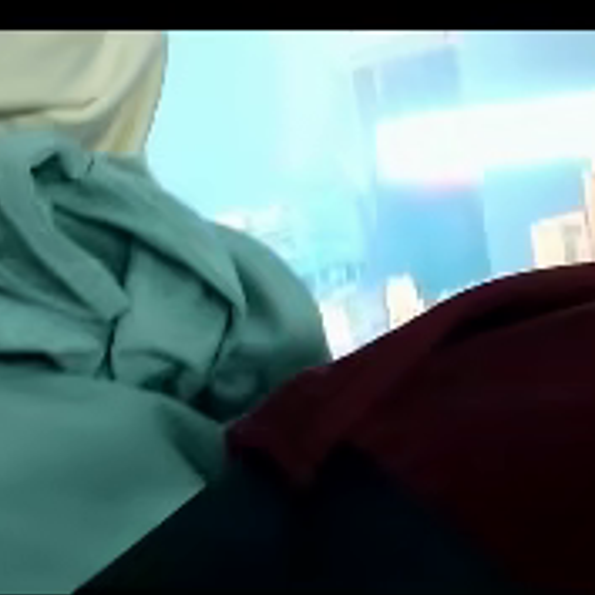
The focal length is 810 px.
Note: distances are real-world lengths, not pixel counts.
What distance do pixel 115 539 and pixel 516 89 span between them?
0.779 ft

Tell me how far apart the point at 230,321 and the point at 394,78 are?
5.00 inches

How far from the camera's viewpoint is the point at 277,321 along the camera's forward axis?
300 mm

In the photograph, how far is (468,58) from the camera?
13.34 inches

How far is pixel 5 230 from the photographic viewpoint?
27.3cm

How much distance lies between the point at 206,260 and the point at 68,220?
0.049 m

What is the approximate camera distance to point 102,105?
304 mm

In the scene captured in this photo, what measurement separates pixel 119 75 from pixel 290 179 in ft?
0.264

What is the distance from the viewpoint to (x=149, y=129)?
32.8cm

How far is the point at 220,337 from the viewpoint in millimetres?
294

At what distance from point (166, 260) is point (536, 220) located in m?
0.158

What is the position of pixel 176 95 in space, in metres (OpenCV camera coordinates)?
(-0.051, -0.084, 0.340)

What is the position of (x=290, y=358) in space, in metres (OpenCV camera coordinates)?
(-0.002, 0.023, 0.301)

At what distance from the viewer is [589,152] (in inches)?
13.44

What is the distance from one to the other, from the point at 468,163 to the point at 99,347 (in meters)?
0.170

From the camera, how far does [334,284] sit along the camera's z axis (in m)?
0.344

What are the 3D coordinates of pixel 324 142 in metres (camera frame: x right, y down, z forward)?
(0.011, -0.065, 0.341)

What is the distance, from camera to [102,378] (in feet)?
0.941
